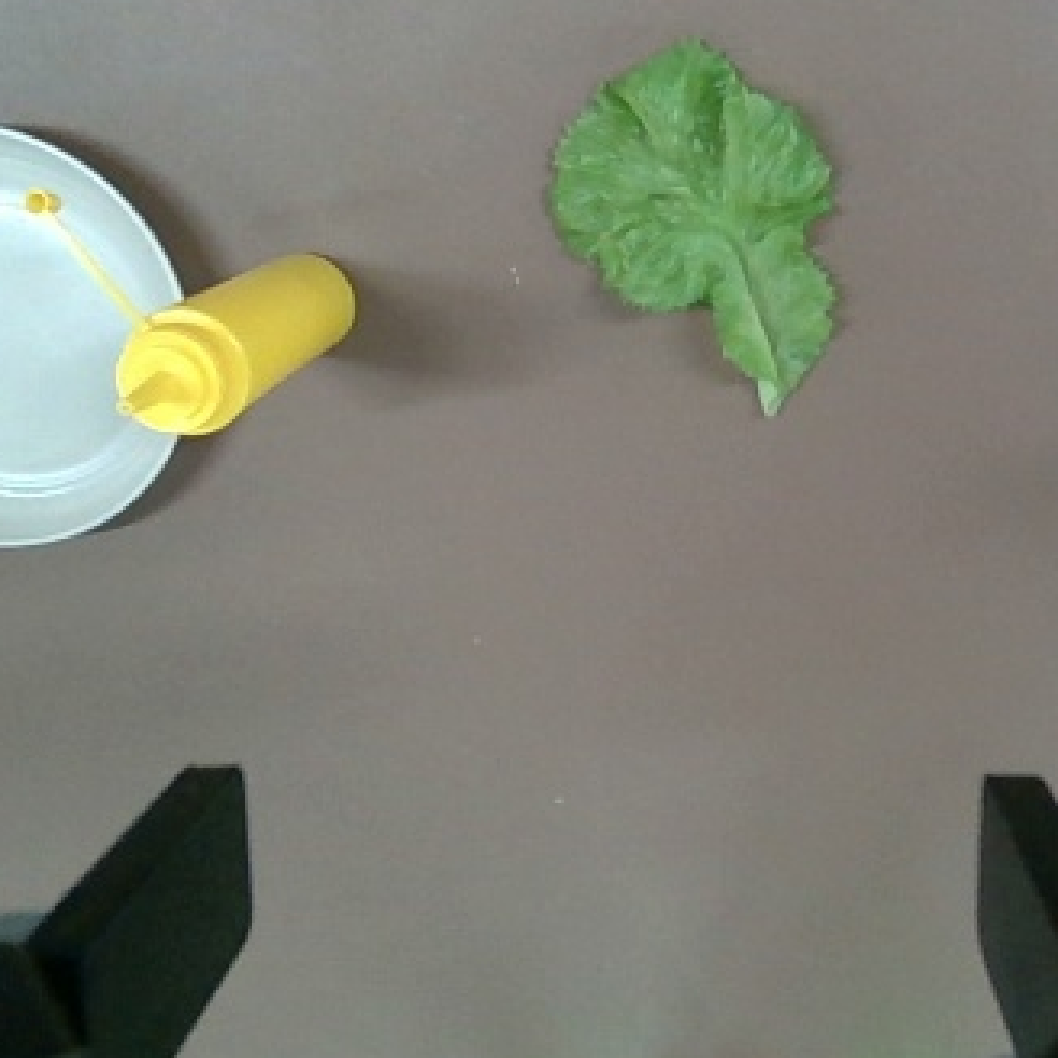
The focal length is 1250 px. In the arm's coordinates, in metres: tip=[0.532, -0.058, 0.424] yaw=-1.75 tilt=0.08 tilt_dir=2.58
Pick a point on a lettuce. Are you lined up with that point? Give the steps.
Lettuce: at (701, 201)
Where the gripper would land: (701, 308)
Gap right in the picture: about 0.001 m
Gap up in the picture: about 0.051 m
Picture right, in the arm's axes = (cos(yaw), sin(yaw)) = (cos(-1.75), sin(-1.75)) = (-0.178, -0.984)
Picture up, in the arm's axes = (-sin(yaw), cos(yaw)) = (0.984, -0.178)
Move = gap right * picture right + gap up * picture up = 0.001 * (-0.178, -0.984) + 0.051 * (0.984, -0.178) = (0.050, -0.010) m
New position = tip + move = (0.532, -0.058) + (0.050, -0.010) = (0.582, -0.068) m
Length of the move = sqrt(0.050^2 + (-0.010)^2) = 0.051 m
Lined up (within 0.02 m)? 0.051 >= 0.02, so no
